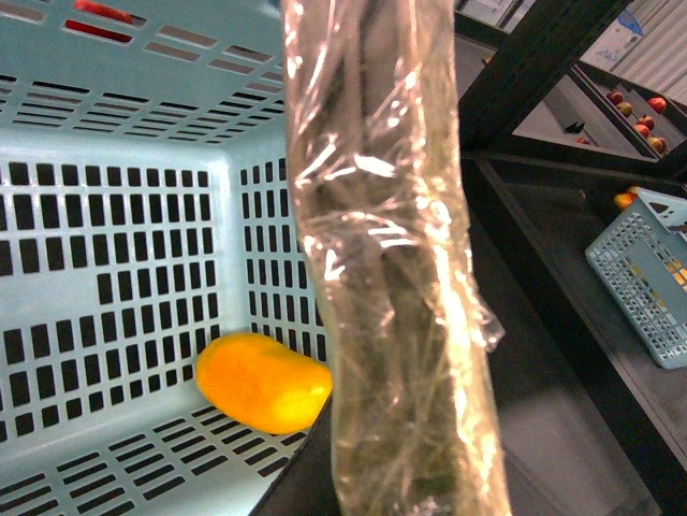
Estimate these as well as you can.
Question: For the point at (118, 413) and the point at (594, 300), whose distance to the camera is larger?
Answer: the point at (594, 300)

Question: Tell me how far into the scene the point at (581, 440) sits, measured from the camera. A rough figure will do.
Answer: 74 cm

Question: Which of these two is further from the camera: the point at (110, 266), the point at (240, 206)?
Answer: the point at (240, 206)

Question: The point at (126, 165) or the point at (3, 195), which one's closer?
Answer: the point at (3, 195)

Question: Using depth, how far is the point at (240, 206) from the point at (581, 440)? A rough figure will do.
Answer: 73 cm

